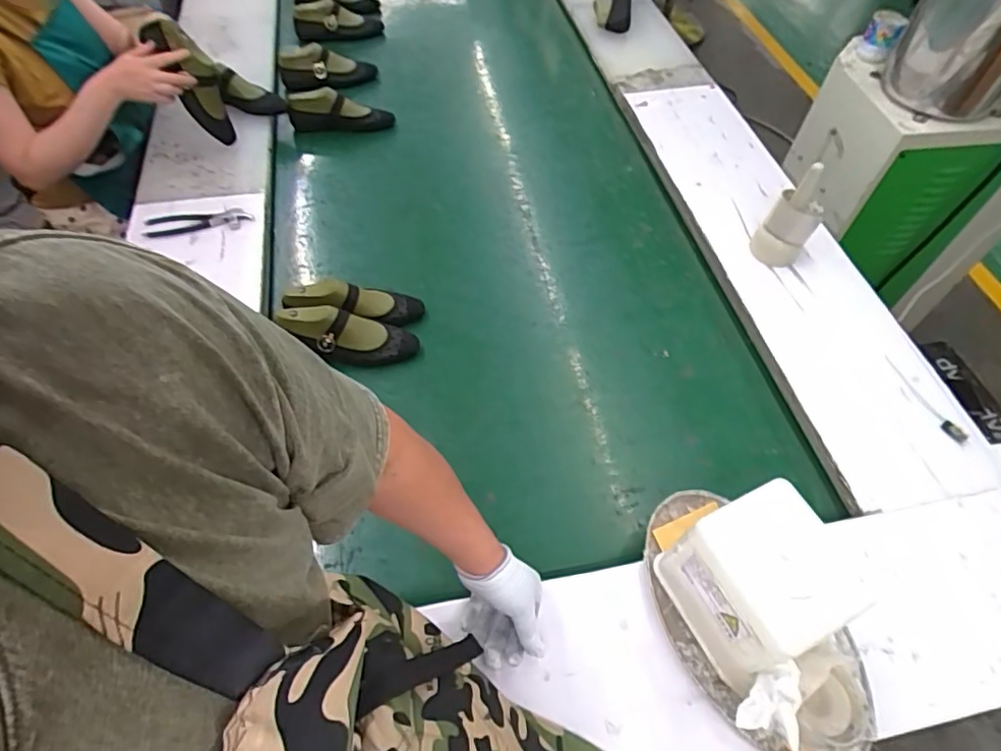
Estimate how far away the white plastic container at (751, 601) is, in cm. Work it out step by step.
Opposite edges: (708, 660), (862, 552)
Physical size parallel to the image plane ~ 21.2 cm
Size in the image = sqrt((862 - 708)**2 + (660 - 552)**2) = 188 px
Focal length ~ 570 px
Depth = focal length * physical size / size in the image = 570 * 21.2 / 188 = 64.3 cm
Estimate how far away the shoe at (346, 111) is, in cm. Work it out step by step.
Opposite edges: (286, 112), (391, 112)
Physical size parallel to the image plane ~ 25.7 cm
Size in the image = 391 - 286 = 105 px
Depth = focal length * physical size / size in the image = 570 * 25.7 / 105 = 139.5 cm
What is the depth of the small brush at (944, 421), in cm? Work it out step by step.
Opposite edges: (885, 360), (968, 440)
Physical size parallel to the image plane ~ 18.4 cm
Size in the image = sqrt((968 - 885)**2 + (440 - 360)**2) = 115 px
Depth = focal length * physical size / size in the image = 570 * 18.4 / 115 = 91.2 cm
